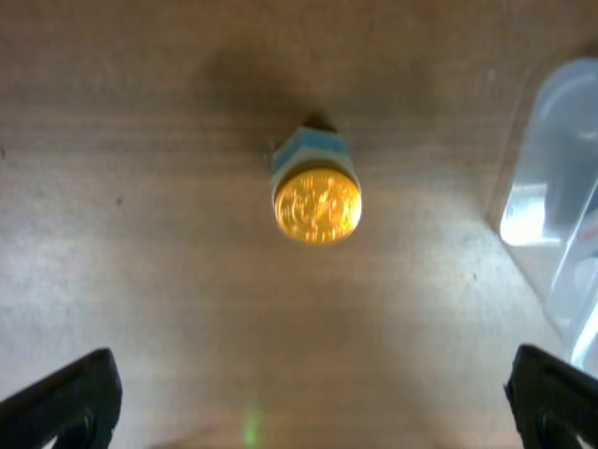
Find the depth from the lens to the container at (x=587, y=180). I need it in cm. 24 centimeters
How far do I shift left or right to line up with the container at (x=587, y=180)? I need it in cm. 16 centimeters to the right
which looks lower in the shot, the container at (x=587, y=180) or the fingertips the fingertips
